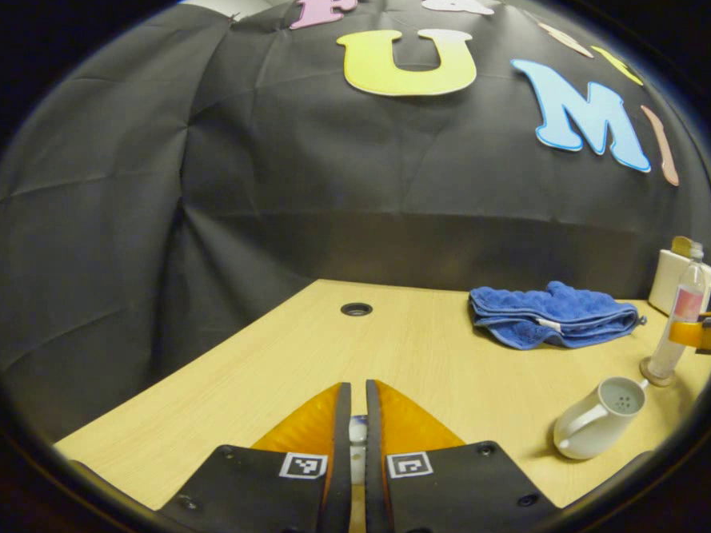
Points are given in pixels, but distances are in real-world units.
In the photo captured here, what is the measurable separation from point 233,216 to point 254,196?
8.8cm

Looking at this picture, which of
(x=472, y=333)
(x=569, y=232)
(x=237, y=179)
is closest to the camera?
(x=472, y=333)

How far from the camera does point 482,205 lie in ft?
1.492

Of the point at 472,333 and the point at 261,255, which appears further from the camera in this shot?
the point at 261,255

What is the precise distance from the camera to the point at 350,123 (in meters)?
0.473

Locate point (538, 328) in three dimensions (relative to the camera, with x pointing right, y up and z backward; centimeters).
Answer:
(26.5, -9.9, -29.1)

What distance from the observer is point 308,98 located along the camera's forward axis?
465 millimetres

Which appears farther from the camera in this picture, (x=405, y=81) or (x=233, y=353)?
(x=405, y=81)

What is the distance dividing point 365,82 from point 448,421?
67.8 cm

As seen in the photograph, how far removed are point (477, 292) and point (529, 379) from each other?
0.232 m

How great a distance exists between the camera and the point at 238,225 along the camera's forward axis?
23.88 inches

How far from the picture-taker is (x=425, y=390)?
23.9cm

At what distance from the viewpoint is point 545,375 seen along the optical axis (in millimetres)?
226

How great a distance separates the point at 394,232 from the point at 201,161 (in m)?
0.553

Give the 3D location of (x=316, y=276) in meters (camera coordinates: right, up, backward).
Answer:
(-0.098, -0.029, -0.635)

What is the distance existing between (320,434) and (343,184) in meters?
0.519

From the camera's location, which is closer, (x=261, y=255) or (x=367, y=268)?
(x=367, y=268)

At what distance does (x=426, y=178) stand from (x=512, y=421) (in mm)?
483

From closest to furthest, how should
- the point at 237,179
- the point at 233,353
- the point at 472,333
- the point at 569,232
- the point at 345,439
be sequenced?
the point at 345,439
the point at 233,353
the point at 472,333
the point at 569,232
the point at 237,179

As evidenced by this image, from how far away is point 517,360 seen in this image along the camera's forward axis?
27.3 cm

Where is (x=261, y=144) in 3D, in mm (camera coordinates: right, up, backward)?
(-221, 330, -515)

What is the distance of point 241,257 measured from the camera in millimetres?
629

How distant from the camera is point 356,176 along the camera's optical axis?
0.510 metres
